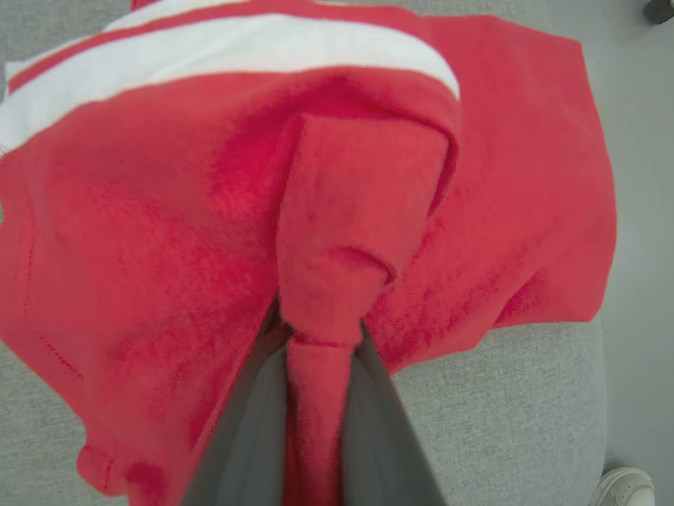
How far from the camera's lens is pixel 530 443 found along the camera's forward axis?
189 millimetres

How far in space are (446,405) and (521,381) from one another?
42 mm

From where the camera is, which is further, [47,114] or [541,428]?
[541,428]

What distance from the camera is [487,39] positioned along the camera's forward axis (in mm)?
161

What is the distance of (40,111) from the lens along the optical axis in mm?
99

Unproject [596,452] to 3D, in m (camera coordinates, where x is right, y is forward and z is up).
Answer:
(0.142, 0.200, -0.109)

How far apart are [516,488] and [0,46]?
331mm

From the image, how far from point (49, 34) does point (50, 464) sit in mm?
195

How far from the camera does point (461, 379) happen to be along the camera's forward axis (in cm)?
17.8

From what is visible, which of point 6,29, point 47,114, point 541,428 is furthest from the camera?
point 541,428

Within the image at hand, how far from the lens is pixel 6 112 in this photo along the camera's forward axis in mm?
101

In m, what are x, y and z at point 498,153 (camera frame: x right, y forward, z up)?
(0.069, 0.155, 0.043)

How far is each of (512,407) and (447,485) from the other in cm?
5.1

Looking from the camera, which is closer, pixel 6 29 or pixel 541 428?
pixel 6 29

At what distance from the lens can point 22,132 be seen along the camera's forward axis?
0.102 metres

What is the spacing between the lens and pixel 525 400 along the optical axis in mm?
187

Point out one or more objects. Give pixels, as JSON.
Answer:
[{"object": "red garment", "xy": [130, 247]}]

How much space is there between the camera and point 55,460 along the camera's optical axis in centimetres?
14.0
